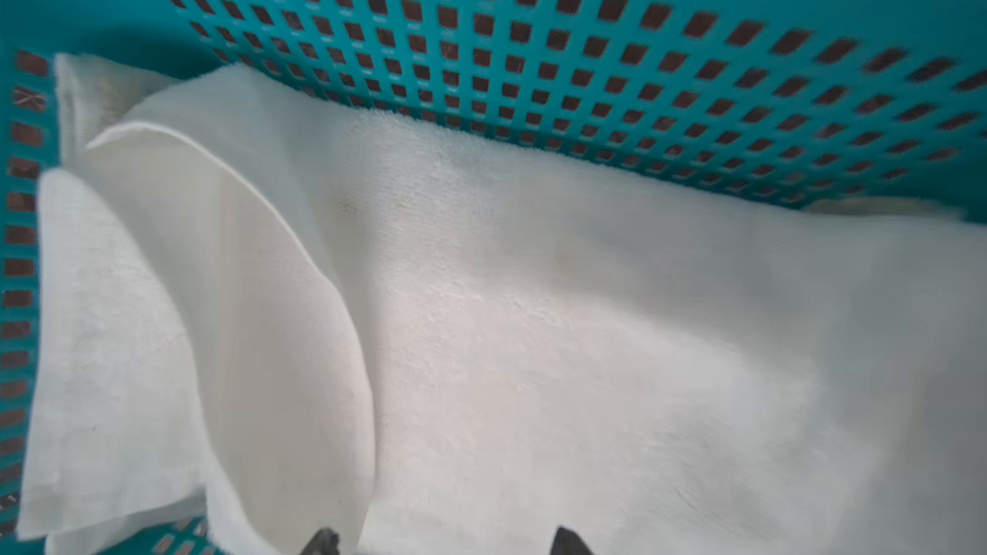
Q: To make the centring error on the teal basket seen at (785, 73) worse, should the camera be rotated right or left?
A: left
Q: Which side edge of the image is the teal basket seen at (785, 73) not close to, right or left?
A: left
